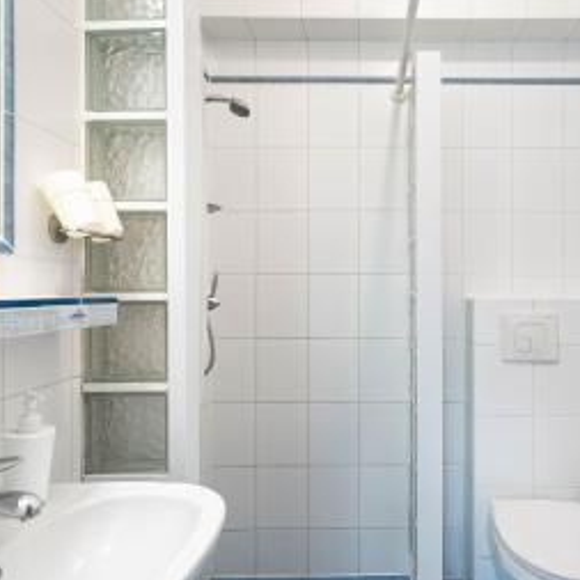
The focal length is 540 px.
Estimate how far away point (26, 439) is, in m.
0.924
